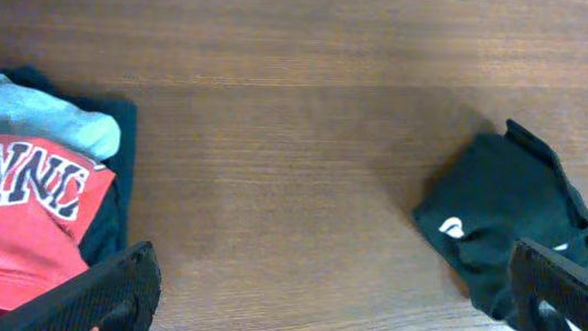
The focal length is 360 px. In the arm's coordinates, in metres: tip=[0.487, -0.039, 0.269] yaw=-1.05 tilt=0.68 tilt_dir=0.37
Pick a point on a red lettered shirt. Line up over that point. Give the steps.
Red lettered shirt: pixel (45, 184)
Going straight down, the gripper lands at: (300, 223)
Error right in the image ≈ -0.179 m
Error up in the image ≈ 0.026 m
Image right, in the arm's axes = (cos(yaw), sin(yaw)) = (cos(-1.05), sin(-1.05)) = (0.498, -0.867)
Image up, in the arm's axes = (-sin(yaw), cos(yaw)) = (0.867, 0.498)
Move = error right × image right + error up × image up = -0.179 × (0.498, -0.867) + 0.026 × (0.867, 0.498) = (-0.067, 0.168) m
Target = tip + move = (0.487, -0.039) + (-0.067, 0.168) = (0.420, 0.129) m
Length of the move = √((-0.067)² + 0.168²) = 0.181 m
Already lined up (within 0.02 m)? 0.181 ≥ 0.02, so no
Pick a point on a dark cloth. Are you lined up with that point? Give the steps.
Dark cloth: pixel (505, 191)
Going straight down, the gripper lands at: (300, 223)
Error right in the image ≈ 0.191 m
Error up in the image ≈ 0.032 m
Image right, in the arm's axes = (cos(yaw), sin(yaw)) = (cos(-1.05), sin(-1.05)) = (0.498, -0.867)
Image up, in the arm's axes = (-sin(yaw), cos(yaw)) = (0.867, 0.498)
Move = error right × image right + error up × image up = 0.191 × (0.498, -0.867) + 0.032 × (0.867, 0.498) = (0.123, -0.150) m
Target = tip + move = (0.487, -0.039) + (0.123, -0.150) = (0.610, -0.189) m
Length of the move = √(0.123² + (-0.150)²) = 0.194 m
Lined up (within 0.02 m)? 0.194 ≥ 0.02, so no
